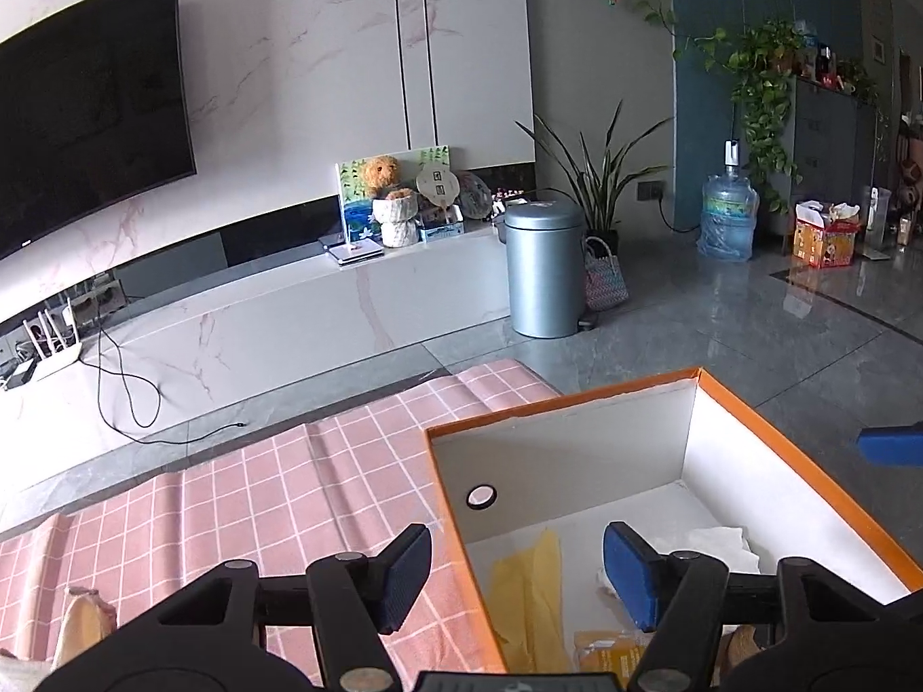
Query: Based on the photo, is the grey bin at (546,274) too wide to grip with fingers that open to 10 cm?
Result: yes
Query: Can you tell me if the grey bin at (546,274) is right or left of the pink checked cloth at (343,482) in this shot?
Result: right
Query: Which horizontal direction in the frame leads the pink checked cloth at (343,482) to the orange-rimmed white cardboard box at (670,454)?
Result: right
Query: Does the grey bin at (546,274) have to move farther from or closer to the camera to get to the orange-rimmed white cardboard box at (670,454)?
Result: closer
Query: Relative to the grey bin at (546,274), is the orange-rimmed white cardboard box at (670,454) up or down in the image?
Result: down
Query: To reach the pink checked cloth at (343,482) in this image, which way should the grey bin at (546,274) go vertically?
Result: down
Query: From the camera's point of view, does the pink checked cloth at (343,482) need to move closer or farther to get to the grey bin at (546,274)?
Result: farther
